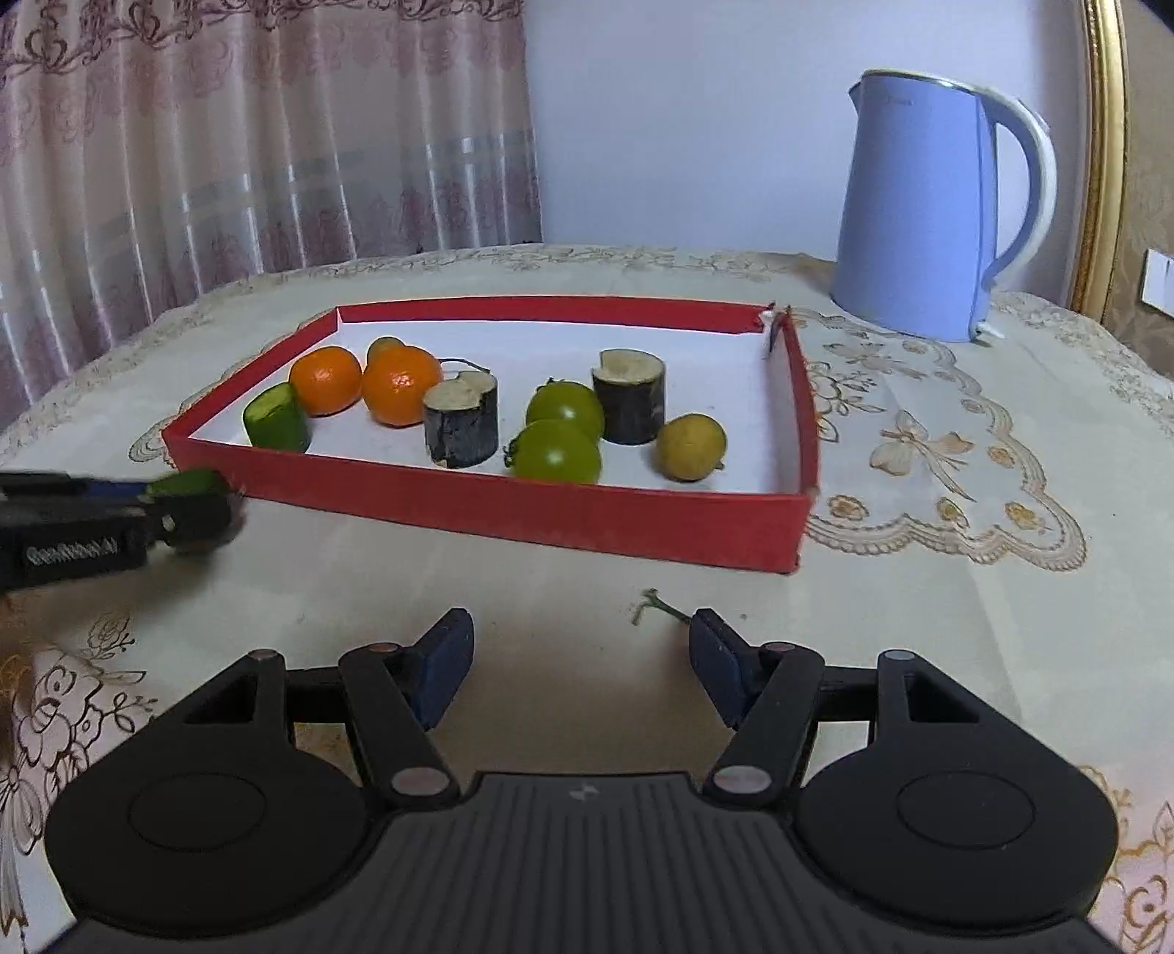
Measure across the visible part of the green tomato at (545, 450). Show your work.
Real size ≈ 3.6 cm
Edges: (506, 448), (600, 453)
Size in pixels = sqrt((600 - 506)^2 + (453 - 448)^2) = 94 px
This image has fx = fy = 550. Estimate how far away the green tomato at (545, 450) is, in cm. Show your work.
Depth = focal length * real size / size in pixels = 550 * 3.6 / 94 = 21.1 cm
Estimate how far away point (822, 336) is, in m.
0.376
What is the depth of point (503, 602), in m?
0.186
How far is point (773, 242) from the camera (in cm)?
102.7
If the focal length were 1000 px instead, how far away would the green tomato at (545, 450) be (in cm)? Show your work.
Depth = focal length * real size / size in pixels = 1000 * 3.6 / 94 = 38.3 cm
